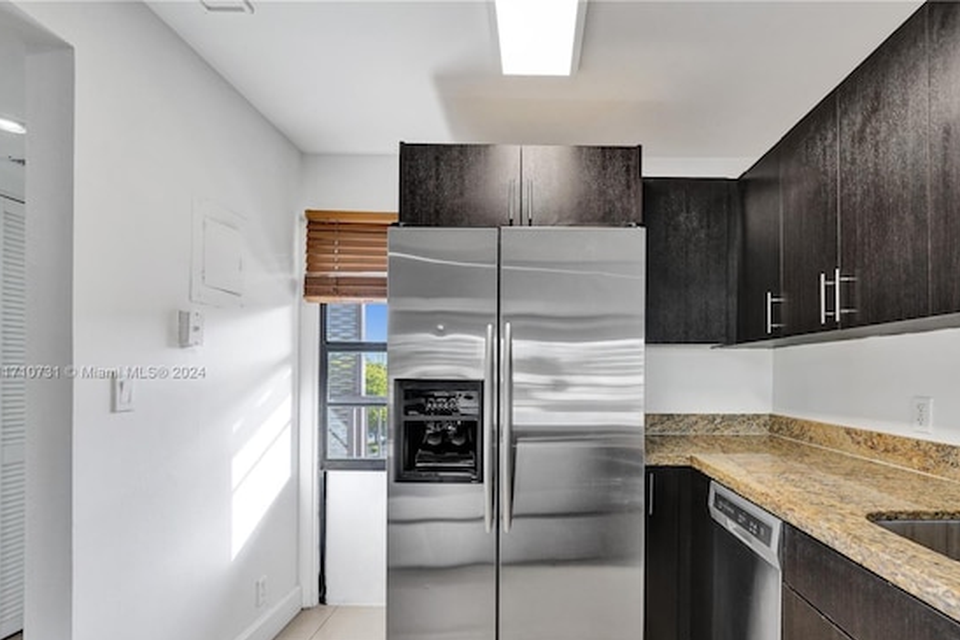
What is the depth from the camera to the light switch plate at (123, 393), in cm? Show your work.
Opposite edges: (121, 374), (121, 413)
Actual size across the line of sight ≈ 12.0 cm
Size in pixels = 413 - 374 = 39 px
Focal length ≈ 610 px
Distance from the camera = focal length * actual size / size in pixels = 610 * 12.0 / 39 = 187.7 cm
